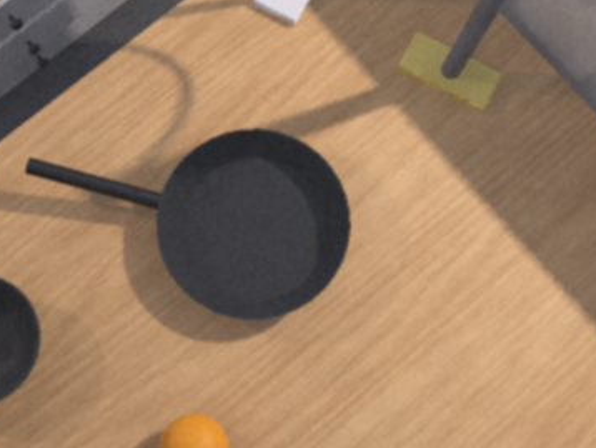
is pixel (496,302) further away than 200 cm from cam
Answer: no
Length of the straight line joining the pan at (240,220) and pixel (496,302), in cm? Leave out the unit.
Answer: 33.8
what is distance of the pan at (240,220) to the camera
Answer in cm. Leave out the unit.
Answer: 103.5
